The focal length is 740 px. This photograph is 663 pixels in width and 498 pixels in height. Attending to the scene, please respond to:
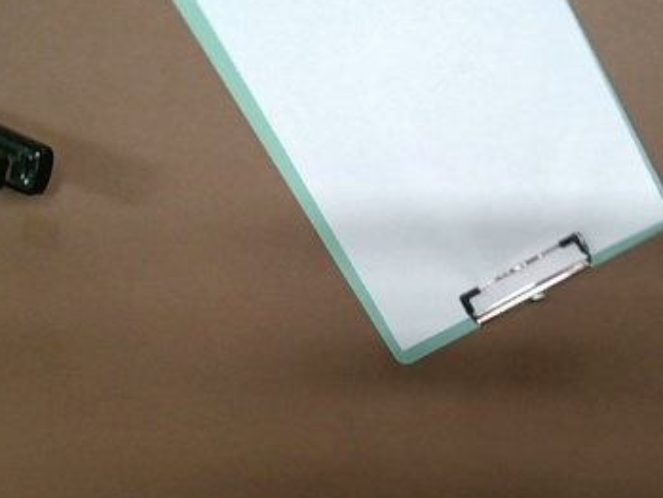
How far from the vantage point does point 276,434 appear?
574 mm

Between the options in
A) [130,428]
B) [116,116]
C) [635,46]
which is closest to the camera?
[635,46]

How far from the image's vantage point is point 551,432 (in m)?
0.529

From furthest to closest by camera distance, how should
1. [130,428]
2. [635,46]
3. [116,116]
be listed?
1. [130,428]
2. [116,116]
3. [635,46]

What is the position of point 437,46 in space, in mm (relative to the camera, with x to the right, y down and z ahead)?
(71, -133, 493)

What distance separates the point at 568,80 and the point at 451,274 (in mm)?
152

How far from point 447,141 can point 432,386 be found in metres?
0.180

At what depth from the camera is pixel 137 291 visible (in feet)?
1.876

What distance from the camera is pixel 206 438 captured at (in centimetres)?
58.6

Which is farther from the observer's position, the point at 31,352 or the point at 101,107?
the point at 31,352

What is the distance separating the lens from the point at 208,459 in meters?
0.590

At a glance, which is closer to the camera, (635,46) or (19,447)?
(635,46)

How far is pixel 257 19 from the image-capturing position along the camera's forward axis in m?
0.514

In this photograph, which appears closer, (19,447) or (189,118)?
(189,118)

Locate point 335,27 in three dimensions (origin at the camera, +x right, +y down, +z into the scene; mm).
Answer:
(4, -146, 504)

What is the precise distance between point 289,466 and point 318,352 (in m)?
0.100

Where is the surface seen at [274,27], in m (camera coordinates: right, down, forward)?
(-0.037, -0.147, 0.512)

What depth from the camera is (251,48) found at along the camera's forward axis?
518 millimetres

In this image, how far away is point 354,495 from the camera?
0.572 metres

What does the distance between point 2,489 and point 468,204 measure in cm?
45.7

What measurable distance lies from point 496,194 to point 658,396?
19.0 cm

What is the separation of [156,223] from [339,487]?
0.246 meters

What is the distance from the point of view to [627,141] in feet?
1.567
